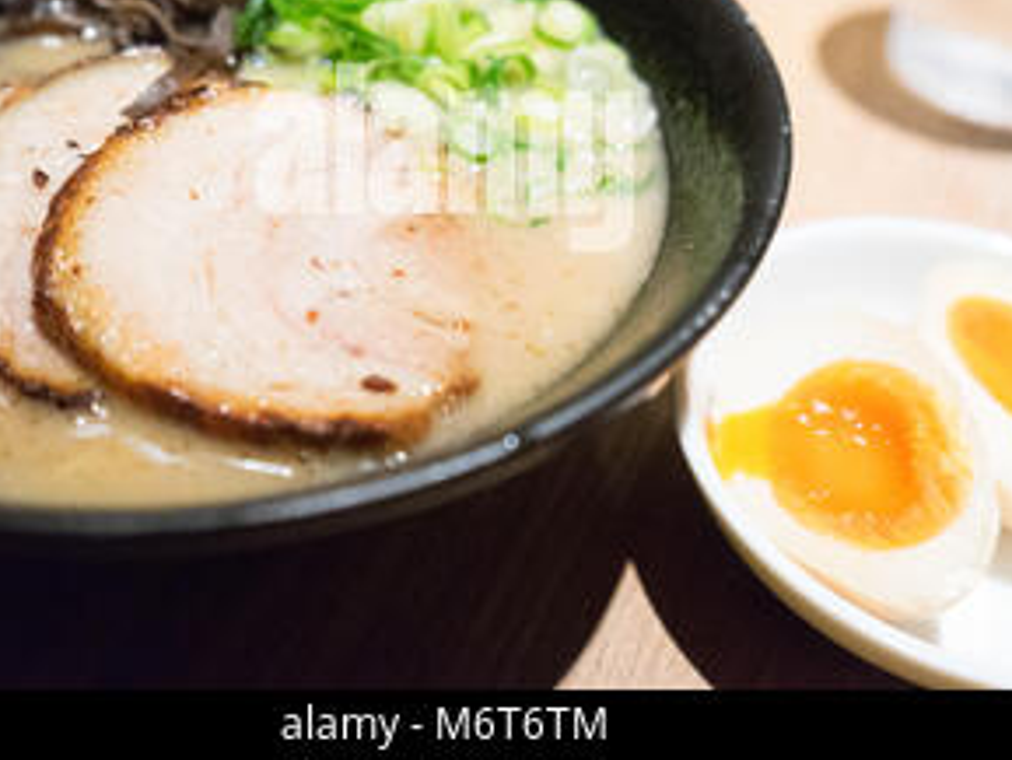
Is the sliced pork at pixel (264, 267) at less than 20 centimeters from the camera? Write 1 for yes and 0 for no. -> 0
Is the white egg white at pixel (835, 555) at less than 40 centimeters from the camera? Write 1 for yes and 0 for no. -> 1
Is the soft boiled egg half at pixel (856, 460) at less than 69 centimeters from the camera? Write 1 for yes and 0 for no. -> 1
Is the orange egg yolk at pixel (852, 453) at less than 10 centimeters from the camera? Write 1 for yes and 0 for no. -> 0
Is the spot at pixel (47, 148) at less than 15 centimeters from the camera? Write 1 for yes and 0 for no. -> 0
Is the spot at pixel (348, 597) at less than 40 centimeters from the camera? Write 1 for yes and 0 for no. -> 1
